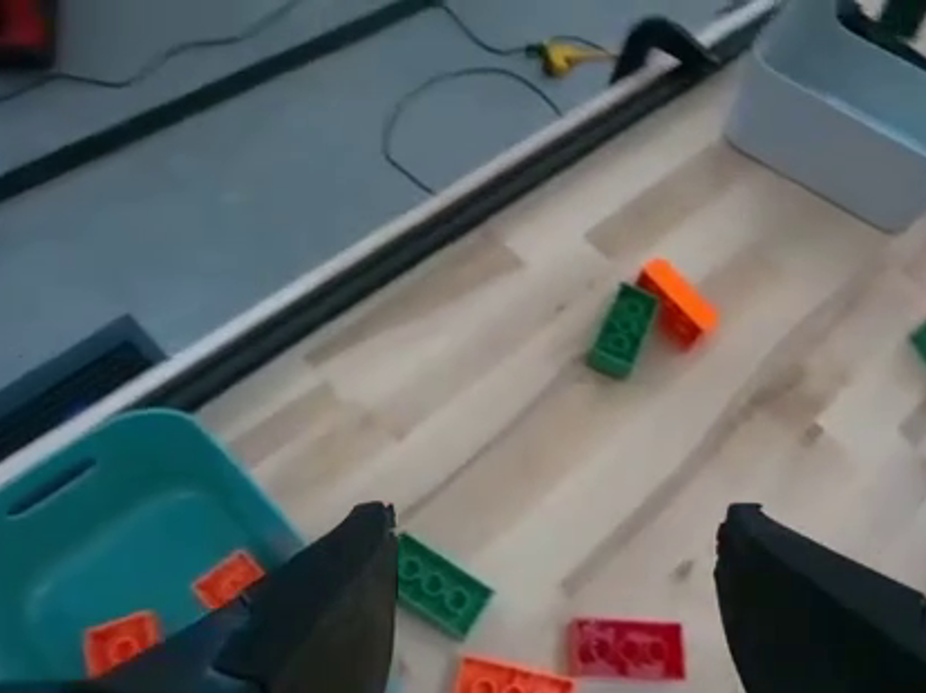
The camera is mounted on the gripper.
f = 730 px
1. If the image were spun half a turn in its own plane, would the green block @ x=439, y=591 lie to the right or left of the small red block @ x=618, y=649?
right
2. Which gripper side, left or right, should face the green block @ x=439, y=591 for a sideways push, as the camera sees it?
left
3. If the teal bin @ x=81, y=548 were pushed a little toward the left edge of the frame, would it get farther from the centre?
yes
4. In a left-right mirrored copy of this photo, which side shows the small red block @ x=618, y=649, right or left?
left
